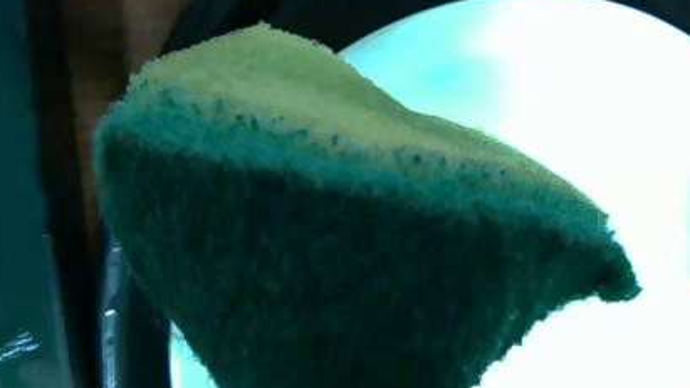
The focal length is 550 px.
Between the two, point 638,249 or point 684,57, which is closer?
point 684,57

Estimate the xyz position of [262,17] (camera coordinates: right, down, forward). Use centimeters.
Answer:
(-2.1, -4.5, 14.0)

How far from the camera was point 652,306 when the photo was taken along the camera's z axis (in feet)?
0.578

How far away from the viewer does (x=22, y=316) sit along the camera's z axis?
0.492ft

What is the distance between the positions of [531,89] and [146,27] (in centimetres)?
10.5

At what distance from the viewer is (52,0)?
0.136 metres

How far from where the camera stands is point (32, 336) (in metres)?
0.151

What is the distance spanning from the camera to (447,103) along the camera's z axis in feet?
0.495

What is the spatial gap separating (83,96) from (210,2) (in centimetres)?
4.3

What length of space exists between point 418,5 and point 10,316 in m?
0.142

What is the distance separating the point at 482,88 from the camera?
0.151 metres

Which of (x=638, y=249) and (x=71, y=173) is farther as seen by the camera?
(x=638, y=249)

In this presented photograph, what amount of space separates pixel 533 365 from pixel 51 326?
147 millimetres

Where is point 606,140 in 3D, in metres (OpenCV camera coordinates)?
(0.078, -0.016, 0.162)

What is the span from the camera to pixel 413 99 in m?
0.148

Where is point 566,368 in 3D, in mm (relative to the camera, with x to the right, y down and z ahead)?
(72, 57, 177)

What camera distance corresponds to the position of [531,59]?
0.491 ft

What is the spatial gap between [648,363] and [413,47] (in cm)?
13.2

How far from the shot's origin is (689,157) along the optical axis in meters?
0.164
